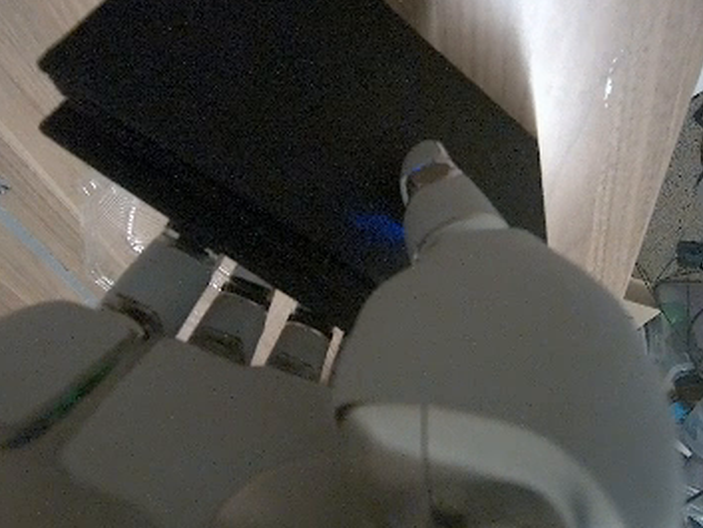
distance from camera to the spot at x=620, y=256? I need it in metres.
0.265 metres.
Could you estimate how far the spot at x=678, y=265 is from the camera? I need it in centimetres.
137.8 centimetres.
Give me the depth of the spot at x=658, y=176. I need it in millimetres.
220 millimetres.
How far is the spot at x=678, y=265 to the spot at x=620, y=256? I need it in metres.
1.410 metres.
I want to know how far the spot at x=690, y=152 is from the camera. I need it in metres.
1.140 metres.
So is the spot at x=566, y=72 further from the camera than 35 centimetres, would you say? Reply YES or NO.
NO.
